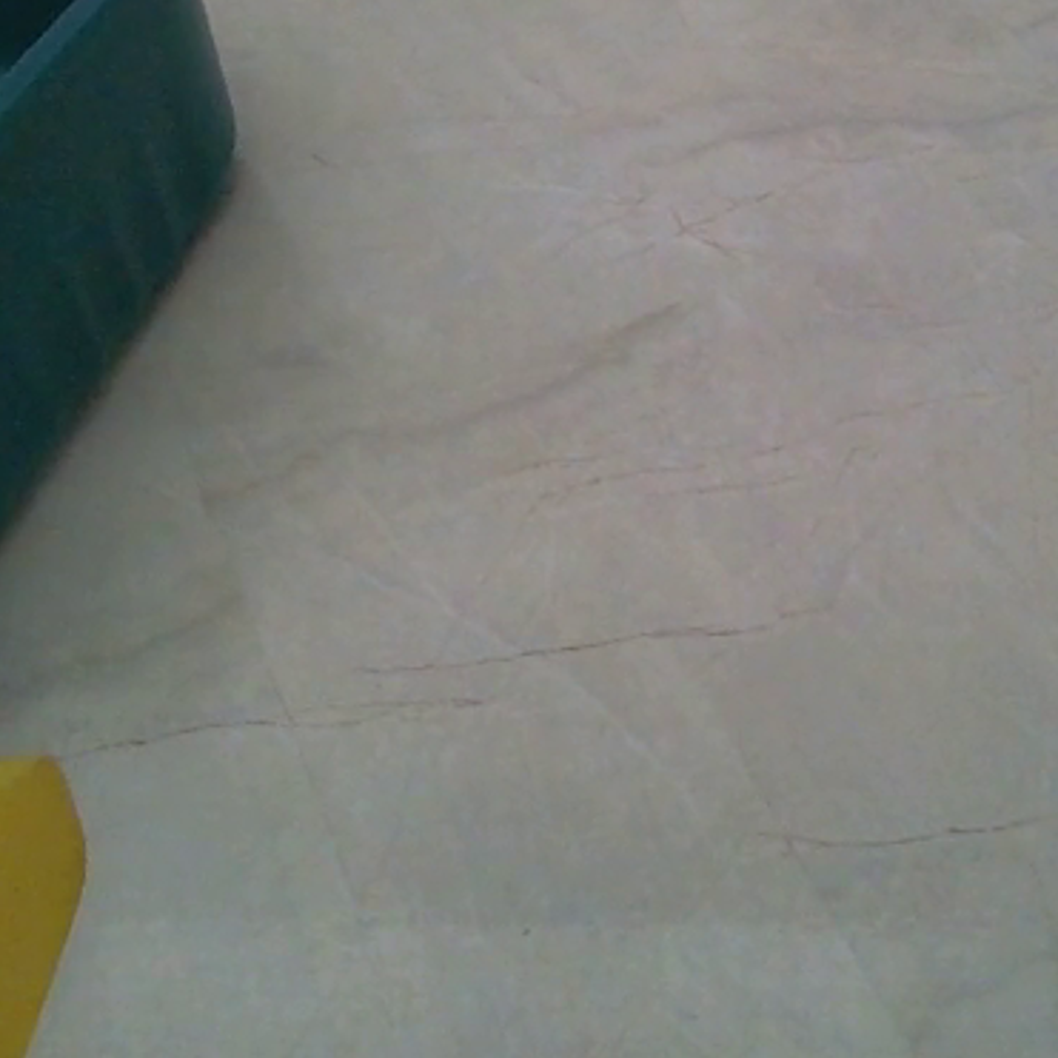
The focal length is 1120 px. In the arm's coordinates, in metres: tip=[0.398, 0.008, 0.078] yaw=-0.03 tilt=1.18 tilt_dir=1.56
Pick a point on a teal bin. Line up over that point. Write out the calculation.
Teal bin: at (49, 49)
Where the gripper would land: (659, 1005)
Offset right in the picture: about -0.088 m
Offset up in the picture: about 0.116 m
Picture right, in the arm's axes = (cos(yaw), sin(yaw)) = (cos(-0.03), sin(-0.03)) = (1.000, -0.030)
Picture up, in the arm's axes = (-sin(yaw), cos(yaw)) = (0.030, 1.000)
Move = offset right * picture right + offset up * picture up = -0.088 * (1.000, -0.030) + 0.116 * (0.030, 1.000) = (-0.085, 0.119) m
New position = tip + move = (0.398, 0.008) + (-0.085, 0.119) = (0.313, 0.127) m
Distance to move = sqrt((-0.085)^2 + 0.119^2) = 0.146 m
Lined up before the move (within 0.02 m)? 0.146 >= 0.02, so no
